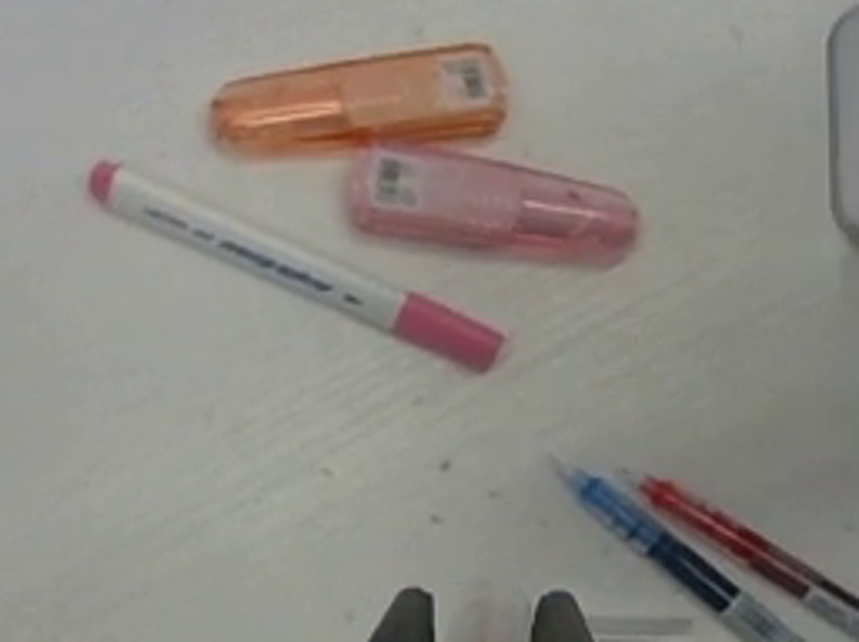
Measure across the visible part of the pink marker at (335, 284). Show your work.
True size ≈ 12.2 cm
Opposite edges: (91, 177), (498, 356)
Size in the image = √((498 − 91)² + (356 − 177)²) = 445 px
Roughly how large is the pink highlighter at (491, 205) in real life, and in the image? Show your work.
True size ≈ 8.5 cm
Opposite edges: (344, 184), (635, 226)
Size in the image = √((635 − 344)² + (226 − 184)²) = 294 px
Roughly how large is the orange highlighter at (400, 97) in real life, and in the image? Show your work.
True size ≈ 8.4 cm
Opposite edges: (213, 113), (506, 89)
Size in the image = √((506 − 213)² + (113 − 89)²) = 294 px
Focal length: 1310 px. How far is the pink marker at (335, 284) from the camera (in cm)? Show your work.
Distance = focal length × true size / size in the image = 1310 × 12.2 / 445 = 35.9 cm
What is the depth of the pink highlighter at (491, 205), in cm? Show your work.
Distance = focal length × true size / size in the image = 1310 × 8.5 / 294 = 37.9 cm
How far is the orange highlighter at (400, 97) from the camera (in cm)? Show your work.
Distance = focal length × true size / size in the image = 1310 × 8.4 / 294 = 37.4 cm
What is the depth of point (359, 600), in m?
0.357
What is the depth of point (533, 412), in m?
0.377
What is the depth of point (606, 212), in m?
0.383
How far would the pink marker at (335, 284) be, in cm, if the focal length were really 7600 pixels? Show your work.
Distance = focal length × true size / size in the image = 7600 × 12.2 / 445 = 208.4 cm
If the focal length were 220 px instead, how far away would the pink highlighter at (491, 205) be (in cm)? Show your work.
Distance = focal length × true size / size in the image = 220 × 8.5 / 294 = 6.4 cm
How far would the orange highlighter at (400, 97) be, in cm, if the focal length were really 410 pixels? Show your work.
Distance = focal length × true size / size in the image = 410 × 8.4 / 294 = 11.7 cm
